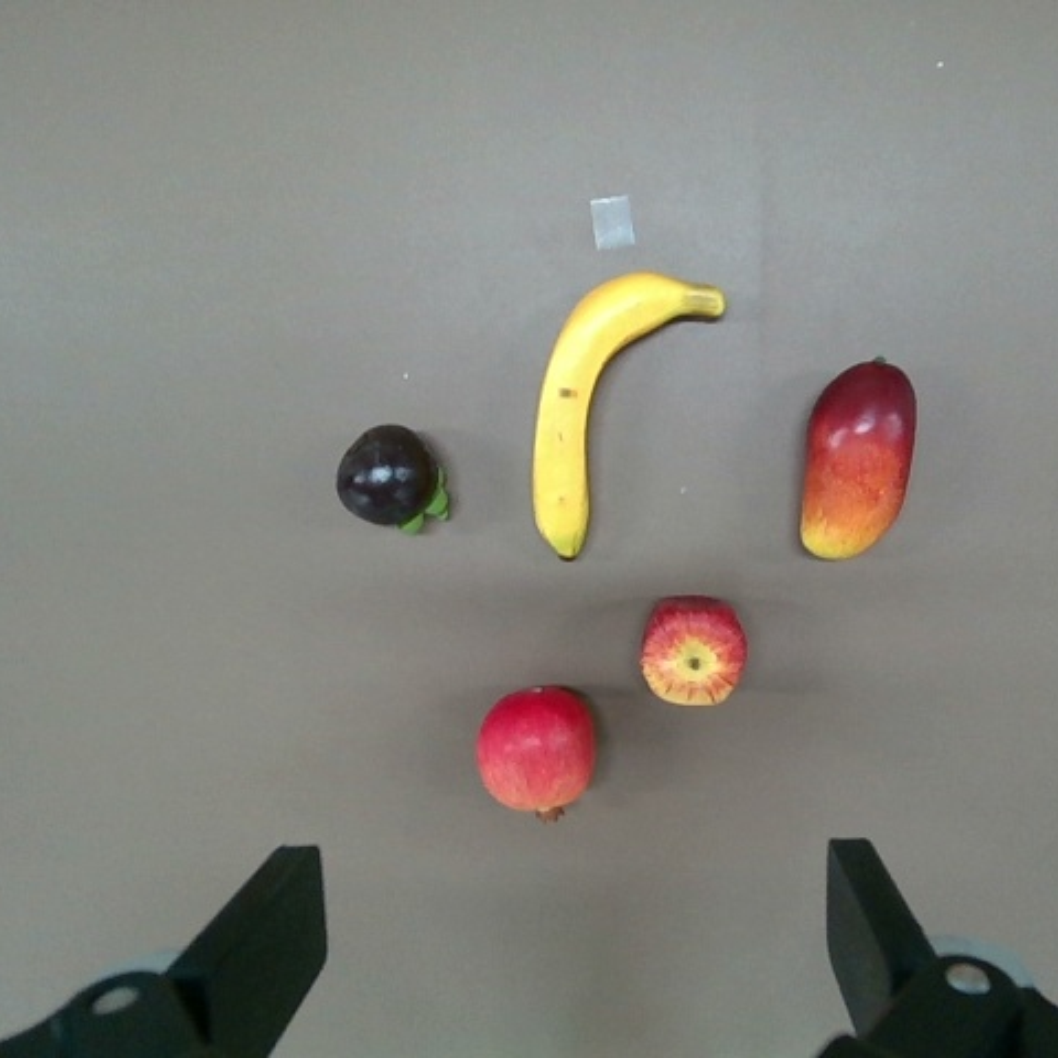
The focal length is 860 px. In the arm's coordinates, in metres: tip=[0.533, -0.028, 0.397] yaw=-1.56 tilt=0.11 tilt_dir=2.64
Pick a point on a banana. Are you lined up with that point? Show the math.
Banana: pixel (563, 419)
Where the gripper would land: (653, 518)
Error right in the picture ≈ -0.052 m
Error up in the picture ≈ 0.068 m
Picture right, in the arm's axes = (cos(yaw), sin(yaw)) = (cos(-1.56), sin(-1.56)) = (0.011, -1.000)
Picture up, in the arm's axes = (-sin(yaw), cos(yaw)) = (1.000, 0.011)
Move = error right × picture right + error up × picture up = -0.052 × (0.011, -1.000) + 0.068 × (1.000, 0.011) = (0.067, 0.053) m
Goal = tip + move = (0.533, -0.028) + (0.067, 0.053) = (0.600, 0.025) m
Length of the move = √(0.067² + 0.053²) = 0.085 m
Lined up (within 0.02 m)? 0.085 ≥ 0.02, so no
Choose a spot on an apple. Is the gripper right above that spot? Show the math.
Apple: pixel (693, 651)
Where the gripper would land: (653, 518)
Error right in the picture ≈ 0.025 m
Error up in the picture ≈ -0.071 m
Picture right, in the arm's axes = (cos(yaw), sin(yaw)) = (cos(-1.56), sin(-1.56)) = (0.011, -1.000)
Picture up, in the arm's axes = (-sin(yaw), cos(yaw)) = (1.000, 0.011)
Move = error right × picture right + error up × picture up = 0.025 × (0.011, -1.000) + (-0.071) × (1.000, 0.011) = (-0.071, -0.026) m
Goal = tip + move = (0.533, -0.028) + (-0.071, -0.026) = (0.462, -0.054) m
Length of the move = √((-0.071)² + (-0.026)²) = 0.076 m
Lined up (within 0.02 m)? 0.076 ≥ 0.02, so no
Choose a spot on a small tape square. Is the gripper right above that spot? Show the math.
Small tape square: pixel (613, 219)
Where the gripper would land: (653, 518)
Error right in the picture ≈ -0.021 m
Error up in the picture ≈ 0.188 m
Picture right, in the arm's axes = (cos(yaw), sin(yaw)) = (cos(-1.56), sin(-1.56)) = (0.011, -1.000)
Picture up, in the arm's axes = (-sin(yaw), cos(yaw)) = (1.000, 0.011)
Move = error right × picture right + error up × picture up = -0.021 × (0.011, -1.000) + 0.188 × (1.000, 0.011) = (0.188, 0.023) m
Goal = tip + move = (0.533, -0.028) + (0.188, 0.023) = (0.721, -0.005) m
Length of the move = √(0.188² + 0.023²) = 0.189 m
Lined up (within 0.02 m)? 0.189 ≥ 0.02, so no
